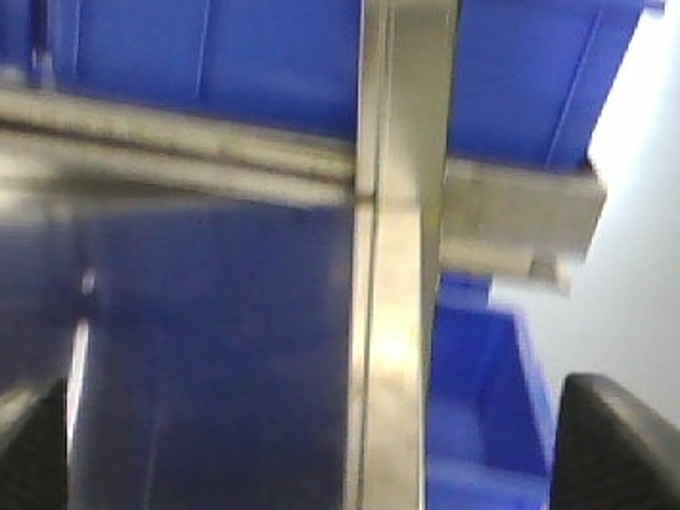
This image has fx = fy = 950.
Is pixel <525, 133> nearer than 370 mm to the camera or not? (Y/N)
N.

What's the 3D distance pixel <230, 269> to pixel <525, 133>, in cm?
It comes to 29.4 cm.

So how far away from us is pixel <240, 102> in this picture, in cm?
78.2 cm, roughly.

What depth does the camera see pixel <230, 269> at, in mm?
It's about 634 mm away.

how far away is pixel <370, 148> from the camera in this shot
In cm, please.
Roughly 69.8 cm from the viewpoint.

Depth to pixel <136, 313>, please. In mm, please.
The depth is 583 mm.

